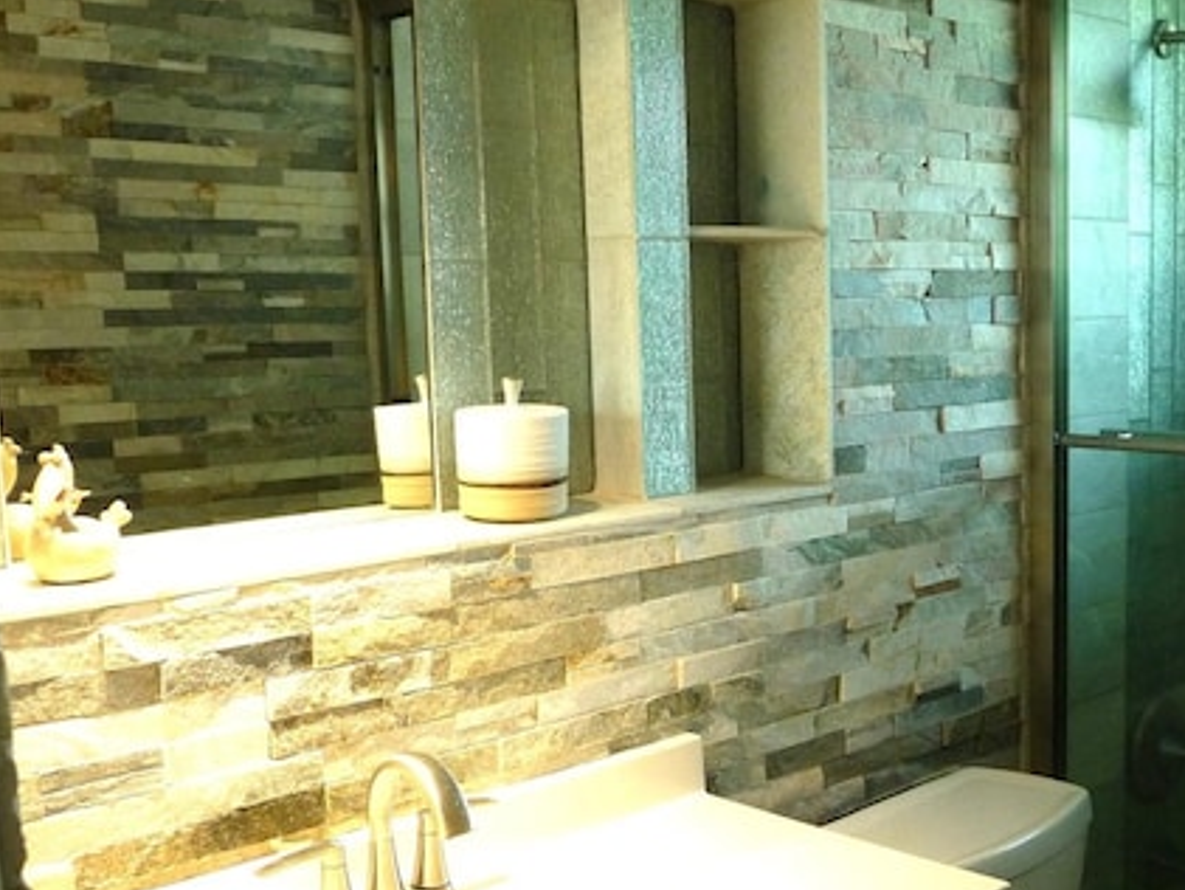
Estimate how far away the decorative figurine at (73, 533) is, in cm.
143.2
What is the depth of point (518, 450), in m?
1.78
